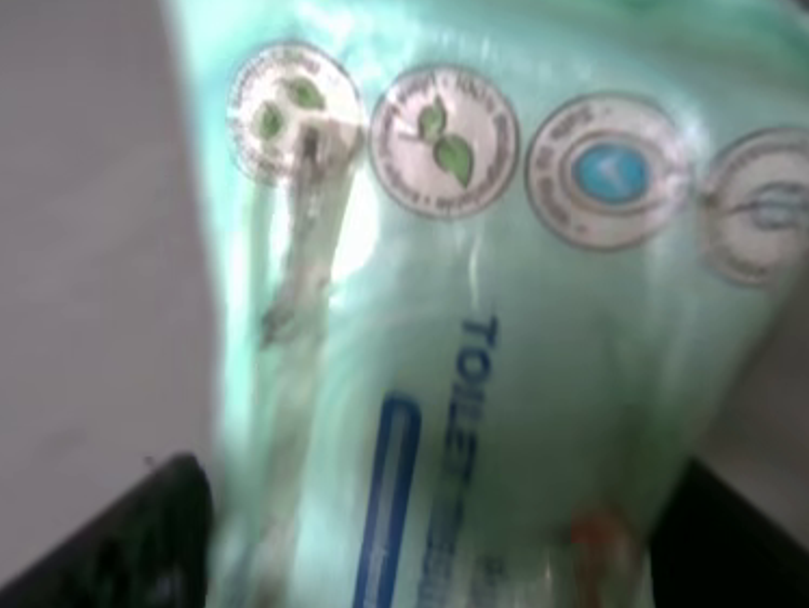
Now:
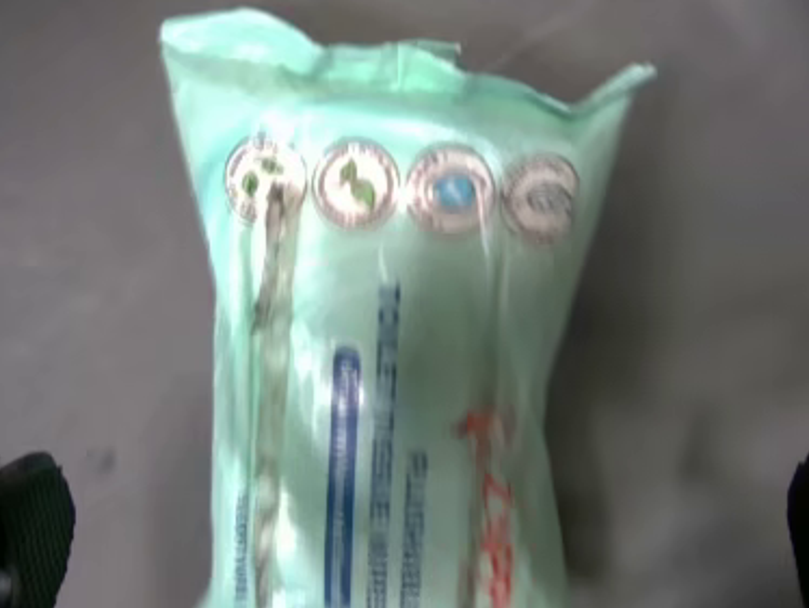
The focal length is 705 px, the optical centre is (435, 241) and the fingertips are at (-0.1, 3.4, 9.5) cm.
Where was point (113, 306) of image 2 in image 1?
[83, 254]
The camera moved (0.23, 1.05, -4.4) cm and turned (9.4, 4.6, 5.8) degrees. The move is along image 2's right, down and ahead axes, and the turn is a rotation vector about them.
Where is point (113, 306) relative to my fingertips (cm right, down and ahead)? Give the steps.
Match in image 1: (83, 254)
Lens distortion: small
With the camera's turn undone = (83, 254) rotated by (-9.4, -4.6, -5.8) degrees = (10, 416)
Shift in y = 416 - 306 = 110 px
Pixels from centre = 416 - 241 = 175 px
Depth = (focal length × move down - pixels from centre × move ahead) / shift = (705 × 1.05 - 175 × (-4.4)) / 110 = (740.25 - (-770)) / 110 = 1510.25 / 110 = 13.7 cm
Right of the camera = (x - centre x) × depth / focal length = (113 - 435) × 13.7 / 705 = -6.3 cm
Down from the camera = (y - centre y) × depth / focal length = (306 - 241) × 13.7 / 705 = 1.3 cm
Offset = (right, down, depth) - fingertips = (-6.3, 1.3, 13.7) - (-0.1, 3.4, 9.5) = (-6.2, -2.1, 4.2) cm
Would closing now pinch that exact spot? no
